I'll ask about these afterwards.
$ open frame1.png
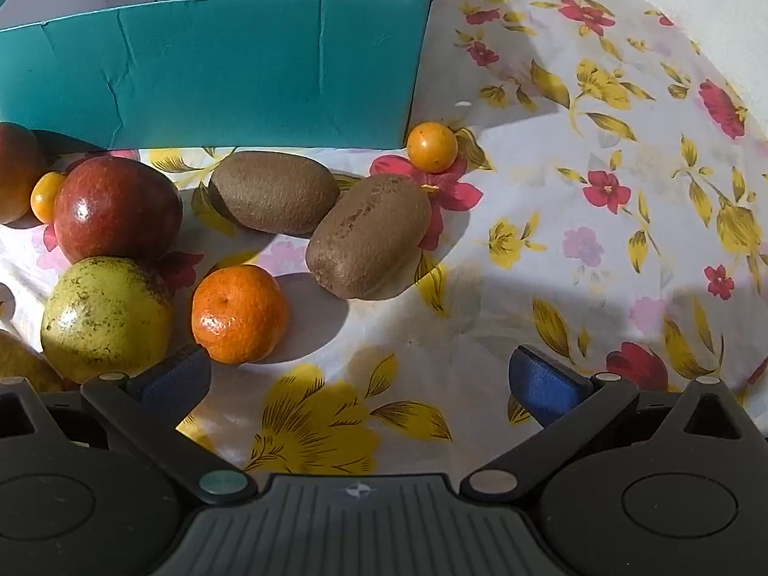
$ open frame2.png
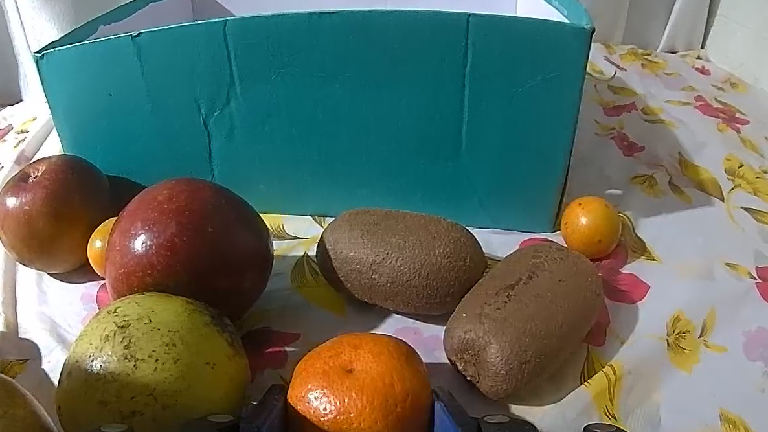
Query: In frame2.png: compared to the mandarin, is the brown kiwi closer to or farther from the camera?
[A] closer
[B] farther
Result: B
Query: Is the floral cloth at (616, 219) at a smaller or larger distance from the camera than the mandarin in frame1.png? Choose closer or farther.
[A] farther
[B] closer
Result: A
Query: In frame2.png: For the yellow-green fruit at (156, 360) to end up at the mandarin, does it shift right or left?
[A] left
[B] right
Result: B
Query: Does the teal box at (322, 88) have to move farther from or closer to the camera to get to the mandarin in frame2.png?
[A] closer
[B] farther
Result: A
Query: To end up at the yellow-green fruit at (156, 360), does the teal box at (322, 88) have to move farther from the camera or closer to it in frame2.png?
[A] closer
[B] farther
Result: A
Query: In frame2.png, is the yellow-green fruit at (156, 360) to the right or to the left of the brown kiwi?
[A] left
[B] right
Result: A
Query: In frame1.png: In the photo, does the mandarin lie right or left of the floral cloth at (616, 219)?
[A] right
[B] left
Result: B
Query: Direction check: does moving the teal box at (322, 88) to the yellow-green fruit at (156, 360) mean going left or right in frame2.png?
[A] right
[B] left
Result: B
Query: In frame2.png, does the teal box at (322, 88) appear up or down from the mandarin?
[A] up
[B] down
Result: A
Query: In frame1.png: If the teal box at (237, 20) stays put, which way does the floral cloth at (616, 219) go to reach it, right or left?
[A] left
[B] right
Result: A
